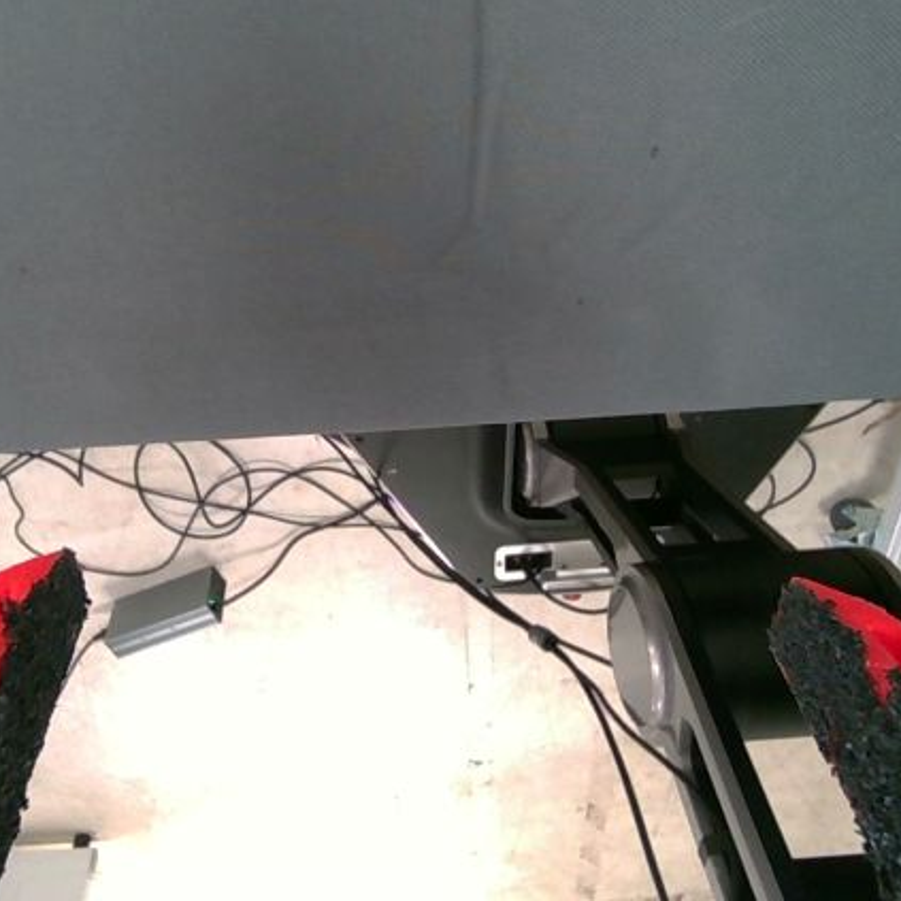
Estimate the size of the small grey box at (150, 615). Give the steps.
Physical size ≈ 22.4 cm
Endpoints: (104, 632), (225, 590)
Apparent size = √((225 - 104)² + (632 - 590)²) = 128 px
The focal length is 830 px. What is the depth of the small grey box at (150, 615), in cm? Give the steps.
Depth = focal length · physical size / apparent size = 830 · 22.4 / 128 = 145.2 cm
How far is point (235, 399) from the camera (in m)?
0.252
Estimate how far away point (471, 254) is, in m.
0.231
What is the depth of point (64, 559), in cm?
9.1
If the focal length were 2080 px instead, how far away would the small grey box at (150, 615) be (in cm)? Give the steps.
Depth = focal length · physical size / apparent size = 2080 · 22.4 / 128 = 364.0 cm
